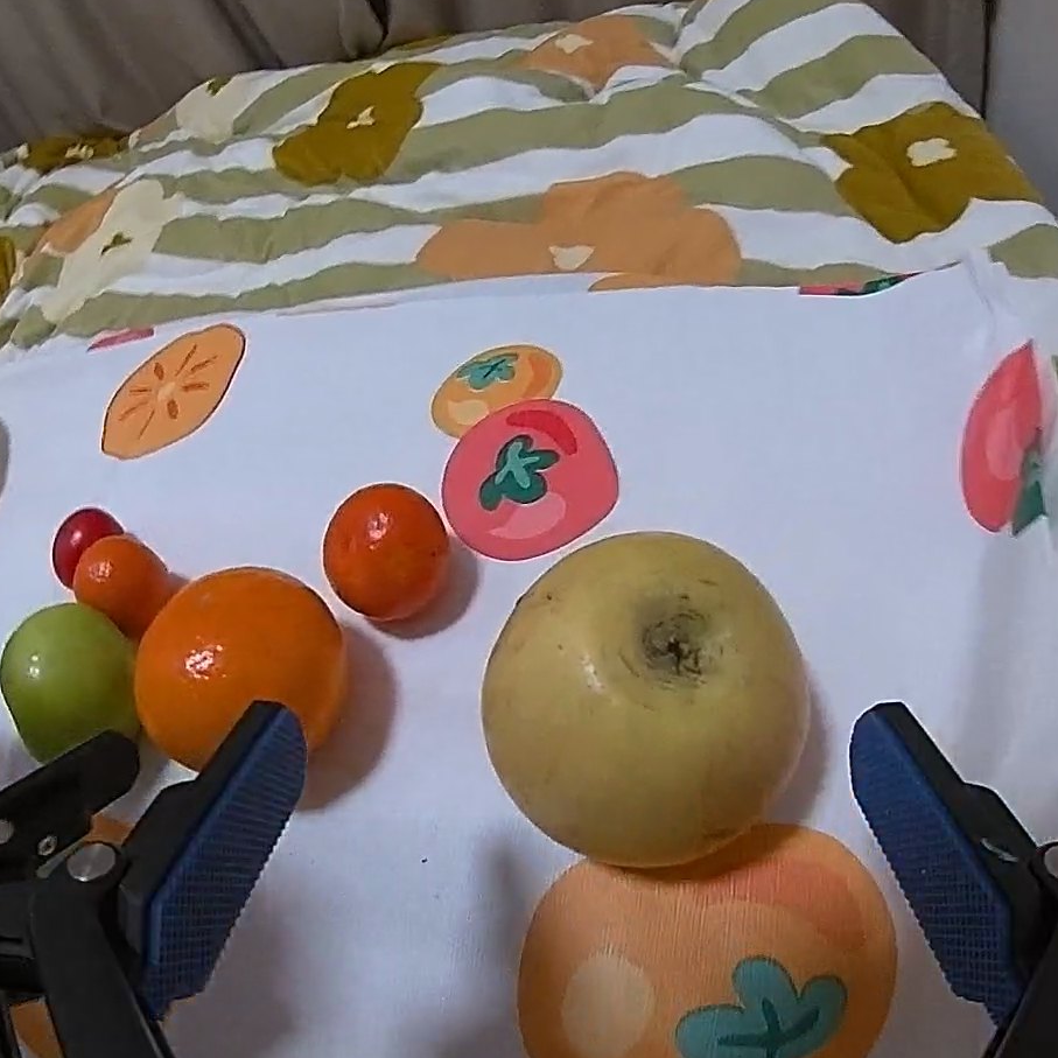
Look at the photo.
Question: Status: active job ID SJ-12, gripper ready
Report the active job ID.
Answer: The active job ID is SJ-12.

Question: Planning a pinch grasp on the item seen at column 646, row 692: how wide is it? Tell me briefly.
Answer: 6.6 cm wide.

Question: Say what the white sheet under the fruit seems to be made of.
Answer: It seems to be made of woven fabric.

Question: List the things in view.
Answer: several round fruits, printed white cloth, floral striped bedding, gripper jaws

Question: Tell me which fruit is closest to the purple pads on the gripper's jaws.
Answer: The pads on the gripper's jaws are blue, not purple, and the large orange fruit is right by the left one.

